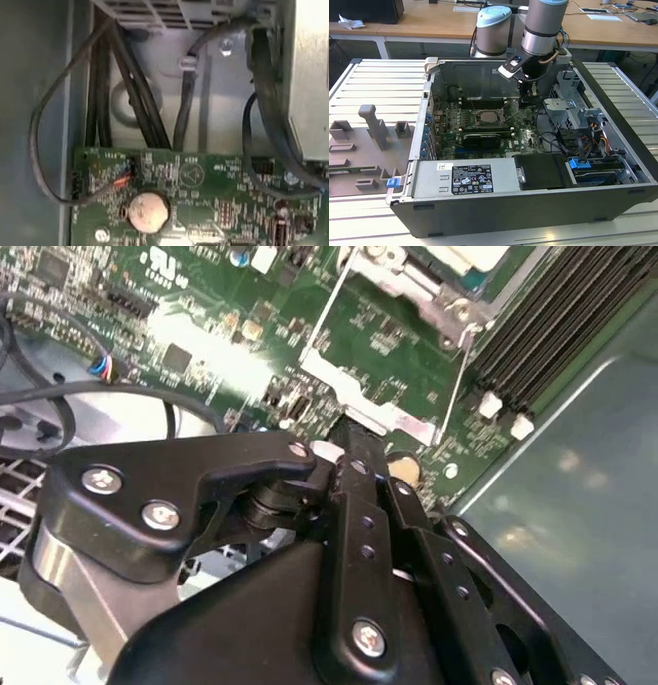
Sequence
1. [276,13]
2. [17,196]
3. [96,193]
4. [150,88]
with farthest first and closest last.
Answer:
[150,88] > [96,193] > [17,196] > [276,13]

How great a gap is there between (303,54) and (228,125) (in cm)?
10.1

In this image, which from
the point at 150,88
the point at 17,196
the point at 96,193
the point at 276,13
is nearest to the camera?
the point at 276,13

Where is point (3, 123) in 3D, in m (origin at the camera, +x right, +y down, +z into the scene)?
(-0.056, 0.000, 0.151)

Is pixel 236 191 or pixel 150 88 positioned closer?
pixel 236 191

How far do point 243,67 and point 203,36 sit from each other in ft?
0.09

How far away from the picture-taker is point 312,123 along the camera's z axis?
11.7 centimetres

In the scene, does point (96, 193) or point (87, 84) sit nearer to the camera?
point (96, 193)

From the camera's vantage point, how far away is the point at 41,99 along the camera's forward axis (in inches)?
7.07

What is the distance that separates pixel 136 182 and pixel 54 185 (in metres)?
0.04

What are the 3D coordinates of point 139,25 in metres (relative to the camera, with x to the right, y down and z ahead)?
(-0.012, -0.049, 0.208)

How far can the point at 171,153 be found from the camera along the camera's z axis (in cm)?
20.7

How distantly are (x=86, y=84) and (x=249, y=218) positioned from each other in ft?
0.37

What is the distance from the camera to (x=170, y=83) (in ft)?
0.73

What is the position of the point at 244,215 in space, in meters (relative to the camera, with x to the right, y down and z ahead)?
(0.041, 0.047, 0.202)

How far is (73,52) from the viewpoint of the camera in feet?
0.67

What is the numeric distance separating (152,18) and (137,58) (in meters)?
0.04

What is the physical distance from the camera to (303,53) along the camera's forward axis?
11.6cm

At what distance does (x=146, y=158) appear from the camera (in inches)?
8.20

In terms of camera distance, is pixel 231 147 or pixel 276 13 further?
pixel 231 147

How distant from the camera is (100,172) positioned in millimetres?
212

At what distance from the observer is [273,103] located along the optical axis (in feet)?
0.42

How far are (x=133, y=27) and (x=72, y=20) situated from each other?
3.0 centimetres
